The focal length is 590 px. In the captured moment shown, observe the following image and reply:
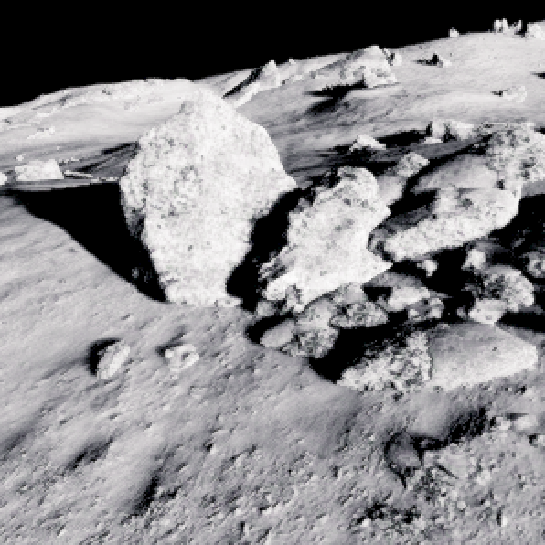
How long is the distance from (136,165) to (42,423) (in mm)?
4845

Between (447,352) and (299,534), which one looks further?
(447,352)

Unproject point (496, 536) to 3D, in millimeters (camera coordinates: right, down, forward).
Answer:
(1716, 2062, 5616)

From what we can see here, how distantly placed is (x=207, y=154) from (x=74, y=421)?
205 inches

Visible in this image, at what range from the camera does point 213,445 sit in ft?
23.2

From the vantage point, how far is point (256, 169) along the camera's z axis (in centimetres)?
1078

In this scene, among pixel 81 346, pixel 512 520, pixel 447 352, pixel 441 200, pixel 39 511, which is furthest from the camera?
pixel 441 200

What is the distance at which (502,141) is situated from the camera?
1132cm

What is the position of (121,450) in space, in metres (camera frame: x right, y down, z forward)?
(-1.85, 2.09, 7.21)

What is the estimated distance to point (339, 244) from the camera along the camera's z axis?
920 centimetres

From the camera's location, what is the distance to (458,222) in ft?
30.5

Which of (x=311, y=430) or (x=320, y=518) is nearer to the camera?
(x=320, y=518)

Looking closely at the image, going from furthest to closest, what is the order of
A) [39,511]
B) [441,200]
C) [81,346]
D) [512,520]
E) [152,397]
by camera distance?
[441,200] → [81,346] → [152,397] → [39,511] → [512,520]

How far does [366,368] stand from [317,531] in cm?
204

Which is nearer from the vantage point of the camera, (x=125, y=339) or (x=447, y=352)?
(x=447, y=352)

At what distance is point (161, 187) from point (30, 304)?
10.7 feet

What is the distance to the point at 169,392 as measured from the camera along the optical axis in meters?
7.99

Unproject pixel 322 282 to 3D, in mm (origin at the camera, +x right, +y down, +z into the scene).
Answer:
(663, 91, 9010)

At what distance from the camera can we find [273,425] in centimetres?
714

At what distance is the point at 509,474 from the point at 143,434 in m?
3.86

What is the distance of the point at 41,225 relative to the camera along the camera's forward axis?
1345cm

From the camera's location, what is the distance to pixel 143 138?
1061cm

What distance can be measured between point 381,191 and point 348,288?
110 inches
